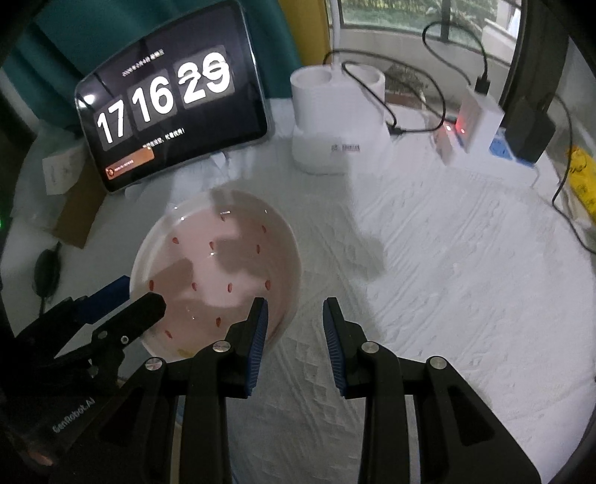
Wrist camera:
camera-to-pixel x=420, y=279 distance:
15.5 centimeters.
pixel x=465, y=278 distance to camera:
14.7 centimeters.
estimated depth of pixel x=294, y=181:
21.0 centimeters.
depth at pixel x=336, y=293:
16.4 centimeters.
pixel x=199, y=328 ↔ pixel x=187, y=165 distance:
19.2 centimeters.
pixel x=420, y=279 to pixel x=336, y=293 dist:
6.7 centimeters.
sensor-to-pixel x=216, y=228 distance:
17.0 centimeters.
